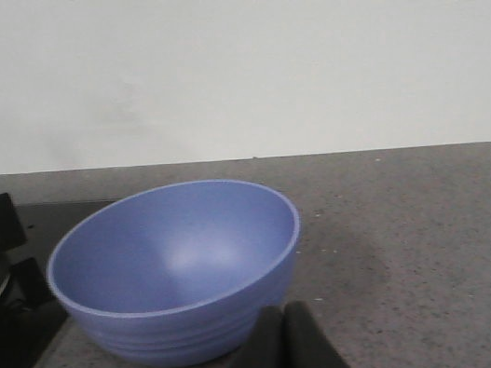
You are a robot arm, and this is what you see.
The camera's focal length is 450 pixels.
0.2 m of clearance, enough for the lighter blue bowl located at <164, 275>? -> Yes
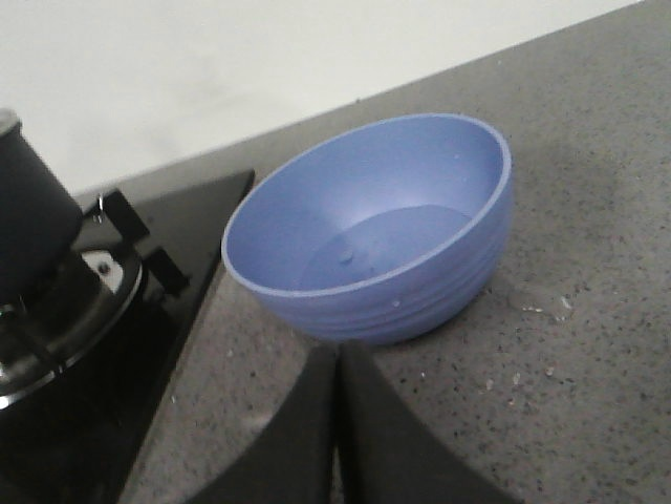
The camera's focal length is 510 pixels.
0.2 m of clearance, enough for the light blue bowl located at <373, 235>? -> Yes
